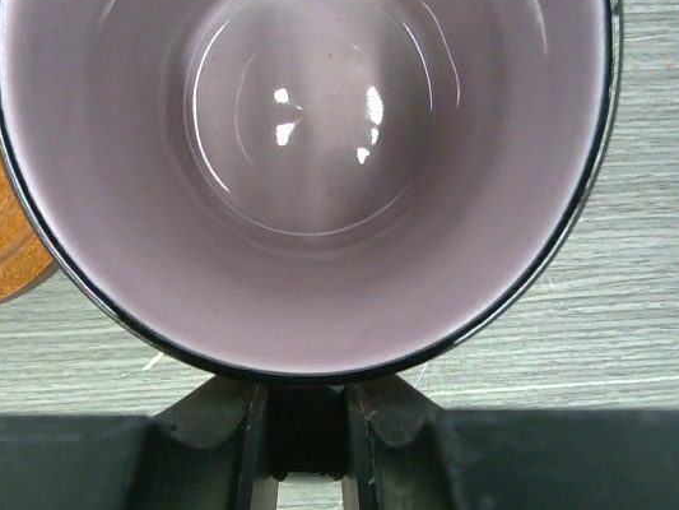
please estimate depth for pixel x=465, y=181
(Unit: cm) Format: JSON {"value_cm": 10.7}
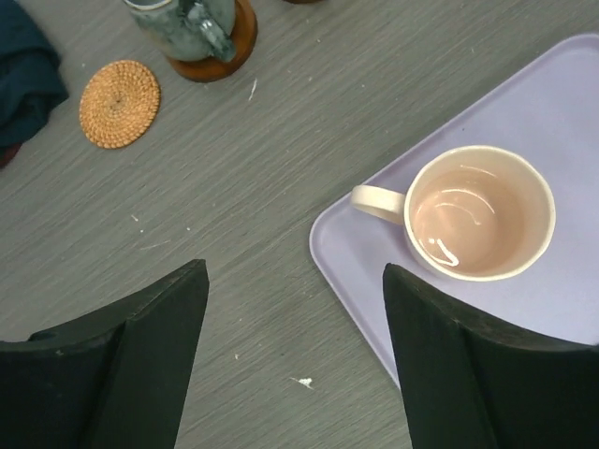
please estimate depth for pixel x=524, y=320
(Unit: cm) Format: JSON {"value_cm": 29.1}
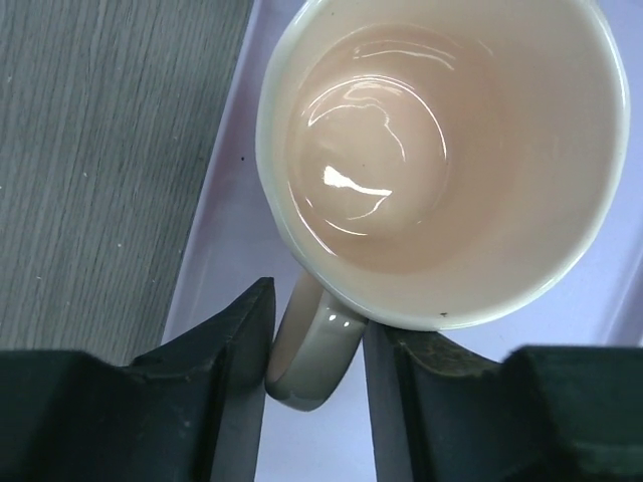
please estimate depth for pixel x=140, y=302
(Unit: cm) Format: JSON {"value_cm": 17.7}
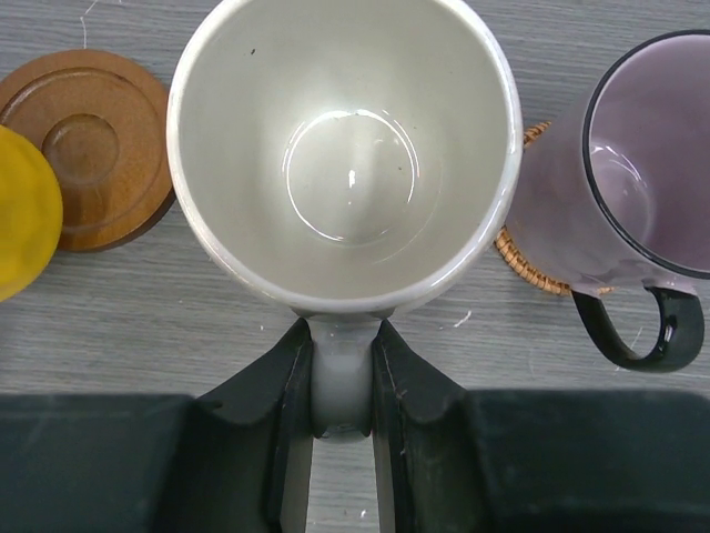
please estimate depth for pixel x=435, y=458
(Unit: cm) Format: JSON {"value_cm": 5.1}
